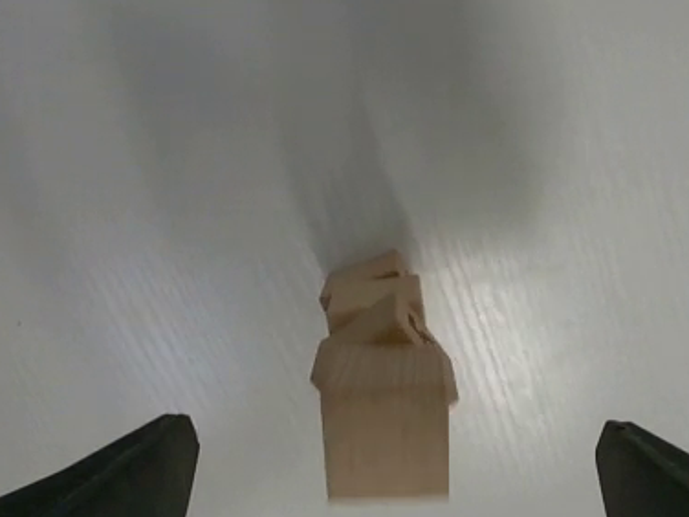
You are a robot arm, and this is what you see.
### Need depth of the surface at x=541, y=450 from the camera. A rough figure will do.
It's about 29 cm away.

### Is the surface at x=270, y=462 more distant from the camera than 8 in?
Yep.

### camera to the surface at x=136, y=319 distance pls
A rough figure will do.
I'd say 29 cm.

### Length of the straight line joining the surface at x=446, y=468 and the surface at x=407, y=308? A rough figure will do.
roughly 6 cm

